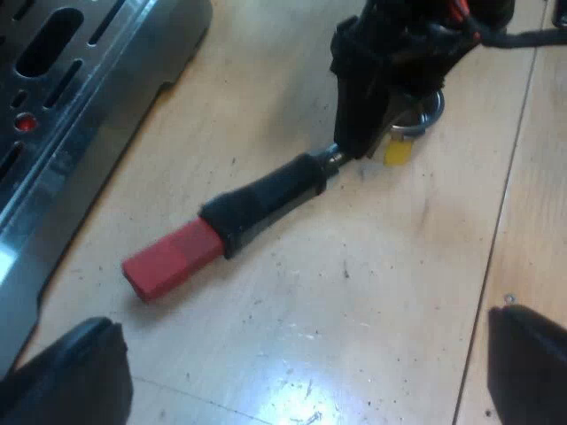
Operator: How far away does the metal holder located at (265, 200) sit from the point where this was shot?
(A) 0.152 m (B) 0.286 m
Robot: B
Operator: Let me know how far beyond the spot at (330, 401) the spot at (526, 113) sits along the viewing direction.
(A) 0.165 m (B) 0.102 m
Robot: B
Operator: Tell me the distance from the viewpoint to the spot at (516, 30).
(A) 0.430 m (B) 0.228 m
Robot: A
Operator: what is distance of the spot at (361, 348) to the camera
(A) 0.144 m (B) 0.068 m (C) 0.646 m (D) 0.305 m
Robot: D
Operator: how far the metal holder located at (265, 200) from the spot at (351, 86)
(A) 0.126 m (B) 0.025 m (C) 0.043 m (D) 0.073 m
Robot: D
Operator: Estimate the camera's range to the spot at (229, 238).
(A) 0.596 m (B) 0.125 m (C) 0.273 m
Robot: C
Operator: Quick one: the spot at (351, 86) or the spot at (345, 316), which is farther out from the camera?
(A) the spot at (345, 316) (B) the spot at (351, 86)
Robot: A
